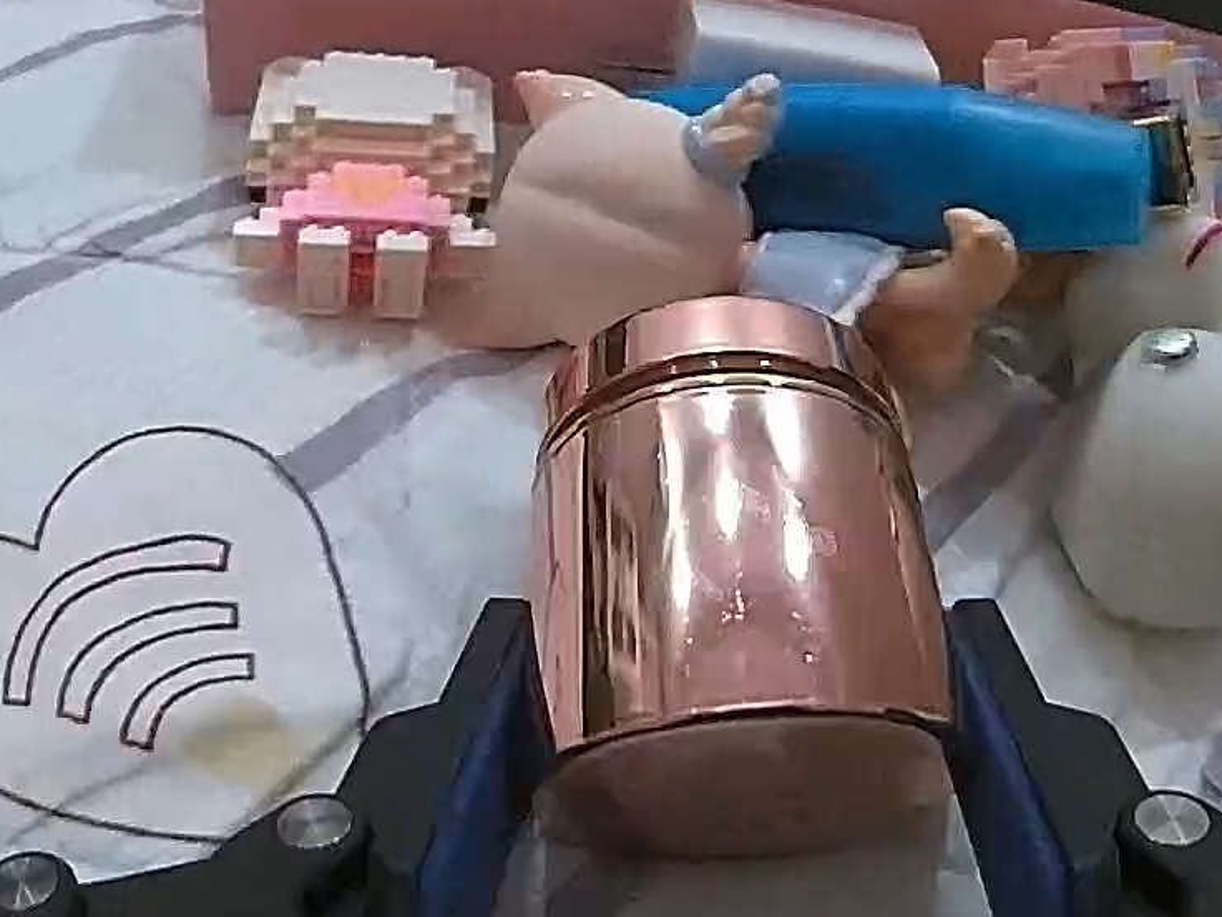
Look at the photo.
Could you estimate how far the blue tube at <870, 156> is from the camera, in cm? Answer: Roughly 15.3 cm.
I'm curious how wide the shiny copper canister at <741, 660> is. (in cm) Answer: 4.3 cm wide.
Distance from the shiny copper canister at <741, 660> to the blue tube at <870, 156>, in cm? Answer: Roughly 8.7 cm in a straight line.
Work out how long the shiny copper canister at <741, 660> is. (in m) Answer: It's 0.063 m long.
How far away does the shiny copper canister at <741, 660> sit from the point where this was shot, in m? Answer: Around 0.091 m.
